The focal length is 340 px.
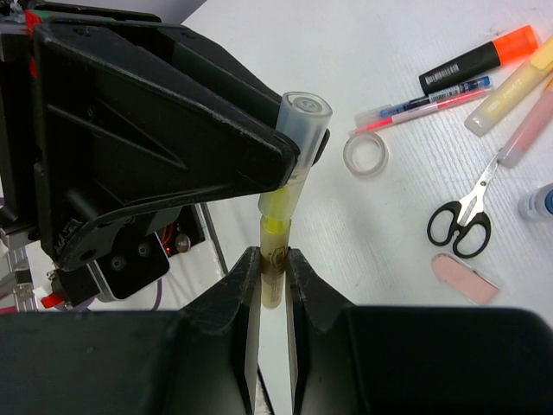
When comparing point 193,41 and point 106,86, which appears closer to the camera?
point 106,86

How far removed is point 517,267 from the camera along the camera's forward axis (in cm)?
33.3

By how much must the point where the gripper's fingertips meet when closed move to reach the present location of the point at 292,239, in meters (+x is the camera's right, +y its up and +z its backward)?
(0.025, -0.023, -0.300)

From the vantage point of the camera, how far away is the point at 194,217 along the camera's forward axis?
520 mm

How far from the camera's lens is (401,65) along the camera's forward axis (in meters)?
0.389

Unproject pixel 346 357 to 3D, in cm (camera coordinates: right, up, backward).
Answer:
(0.8, -1.6, -3.7)

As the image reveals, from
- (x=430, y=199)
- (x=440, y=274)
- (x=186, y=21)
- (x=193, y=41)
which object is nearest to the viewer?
(x=193, y=41)

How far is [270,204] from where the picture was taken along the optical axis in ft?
0.388

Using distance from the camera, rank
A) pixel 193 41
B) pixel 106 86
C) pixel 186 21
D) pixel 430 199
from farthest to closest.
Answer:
pixel 186 21, pixel 430 199, pixel 193 41, pixel 106 86

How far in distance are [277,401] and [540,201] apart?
0.384 m

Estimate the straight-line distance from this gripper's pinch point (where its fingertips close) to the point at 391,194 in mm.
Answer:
280

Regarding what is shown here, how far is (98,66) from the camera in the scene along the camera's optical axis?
94 millimetres

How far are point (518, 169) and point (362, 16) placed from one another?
250 mm

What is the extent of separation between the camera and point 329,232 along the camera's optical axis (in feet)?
1.394

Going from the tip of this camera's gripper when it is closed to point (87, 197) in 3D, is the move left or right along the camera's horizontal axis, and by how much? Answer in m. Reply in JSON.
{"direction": "left", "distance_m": 0.071}

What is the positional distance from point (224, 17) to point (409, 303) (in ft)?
1.555

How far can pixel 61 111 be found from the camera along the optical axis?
0.105 m

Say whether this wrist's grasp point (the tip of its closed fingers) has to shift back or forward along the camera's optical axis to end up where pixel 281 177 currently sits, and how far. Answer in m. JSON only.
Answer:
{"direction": "back", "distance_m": 0.060}

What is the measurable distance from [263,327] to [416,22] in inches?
16.61

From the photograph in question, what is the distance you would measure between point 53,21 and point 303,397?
12.7cm

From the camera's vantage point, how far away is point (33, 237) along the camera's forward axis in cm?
15.2

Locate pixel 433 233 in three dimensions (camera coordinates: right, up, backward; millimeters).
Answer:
(174, -30, -368)

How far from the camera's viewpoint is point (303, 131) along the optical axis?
97 millimetres

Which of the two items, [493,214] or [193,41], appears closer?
[193,41]

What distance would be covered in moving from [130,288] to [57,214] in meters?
0.088

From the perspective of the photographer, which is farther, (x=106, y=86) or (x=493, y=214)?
(x=493, y=214)

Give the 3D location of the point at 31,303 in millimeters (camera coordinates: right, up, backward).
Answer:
(-542, -217, -754)
